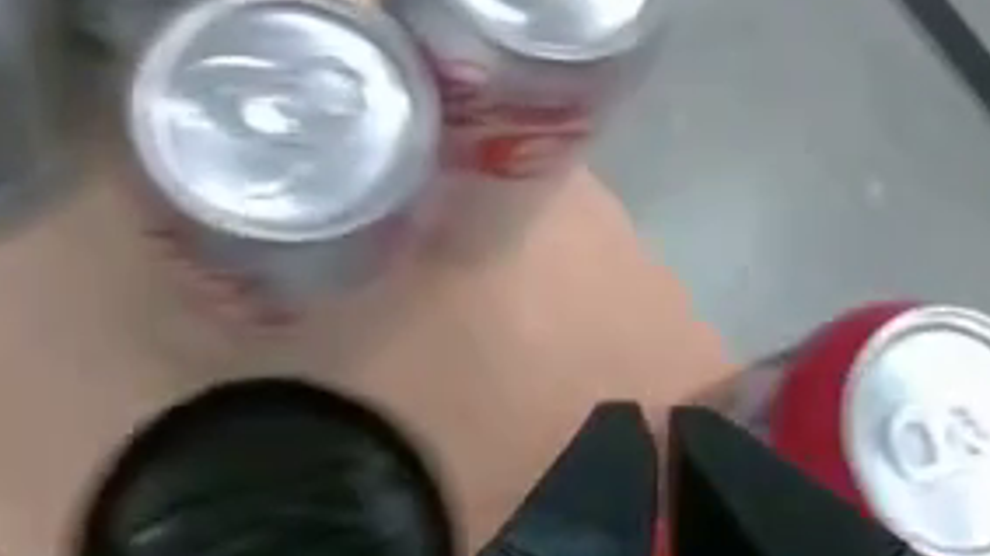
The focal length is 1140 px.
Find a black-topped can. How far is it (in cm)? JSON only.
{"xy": [264, 540], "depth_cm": 15.9}
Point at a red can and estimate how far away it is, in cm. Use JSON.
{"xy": [932, 438], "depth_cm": 23.2}
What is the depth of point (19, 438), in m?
0.429
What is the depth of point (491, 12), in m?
0.234
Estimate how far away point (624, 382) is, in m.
0.346
